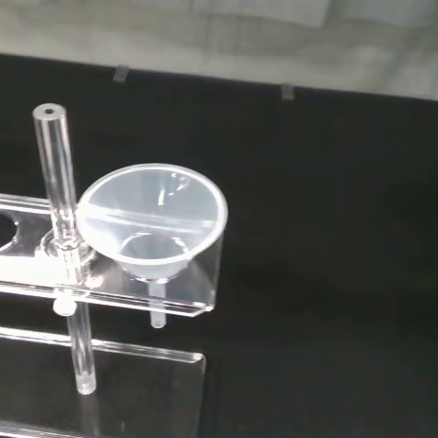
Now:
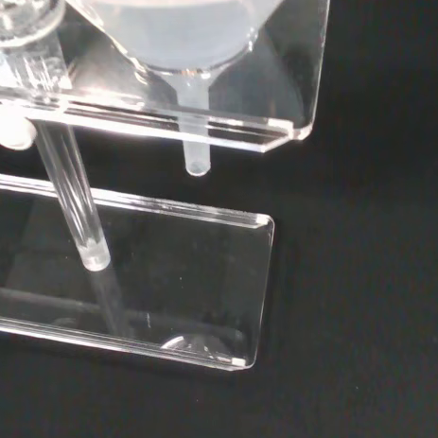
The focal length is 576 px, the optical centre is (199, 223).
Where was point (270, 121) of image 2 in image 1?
[194, 303]
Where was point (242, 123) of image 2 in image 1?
[181, 304]
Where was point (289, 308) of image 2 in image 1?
[215, 416]
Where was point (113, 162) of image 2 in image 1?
[95, 320]
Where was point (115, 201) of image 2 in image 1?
[97, 346]
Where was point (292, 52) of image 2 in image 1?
[204, 270]
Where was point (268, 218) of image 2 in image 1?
[201, 355]
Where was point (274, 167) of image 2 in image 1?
[204, 322]
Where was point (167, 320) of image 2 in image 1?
[135, 427]
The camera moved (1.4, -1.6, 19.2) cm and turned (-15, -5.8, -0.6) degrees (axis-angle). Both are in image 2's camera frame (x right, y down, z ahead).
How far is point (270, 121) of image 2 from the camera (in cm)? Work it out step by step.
Same point in image 1: (194, 303)
Lens distortion: small
With the camera's turn undone = (194, 303) rotated by (15, 5.8, 0.6) degrees = (253, 151)
Shift in y = 151 - 121 = 30 px
Pixels from centre = 151 - 223 = -72 px
Depth = (focal length × move down - pixels from centre × move ahead) / shift = (576 × (-1.6) - (-72) × 19.2) / 30 = (-921.6 - (-1382.4)) / 30 = 460.8 / 30 = 15.4 cm
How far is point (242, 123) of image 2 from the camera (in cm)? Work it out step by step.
Same point in image 1: (181, 304)
Lens distortion: small
With the camera's turn undone = (181, 304) rotated by (15, 5.8, 0.6) degrees = (240, 152)
Shift in y = 152 - 123 = 29 px
Pixels from centre = 152 - 223 = -71 px
Depth = (focal length × move down - pixels from centre × move ahead) / shift = (576 × (-1.6) - (-71) × 19.2) / 29 = (-921.6 - (-1363.2)) / 29 = 441.6 / 29 = 15.2 cm
